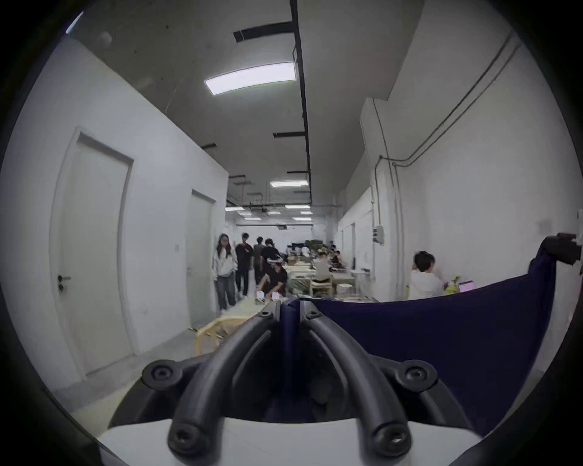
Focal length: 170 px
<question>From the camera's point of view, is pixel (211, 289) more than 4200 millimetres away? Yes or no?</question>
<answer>no</answer>
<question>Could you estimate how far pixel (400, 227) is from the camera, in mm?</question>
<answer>Estimated at 3110 millimetres.</answer>
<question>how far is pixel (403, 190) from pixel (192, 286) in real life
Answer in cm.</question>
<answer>Estimated: 448.3 centimetres.</answer>
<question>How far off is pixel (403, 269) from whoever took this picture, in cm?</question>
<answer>Maybe 302.5 centimetres.</answer>
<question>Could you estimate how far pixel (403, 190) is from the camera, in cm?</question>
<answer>I'd estimate 313.9 centimetres.</answer>
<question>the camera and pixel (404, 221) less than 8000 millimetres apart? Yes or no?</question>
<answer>yes</answer>
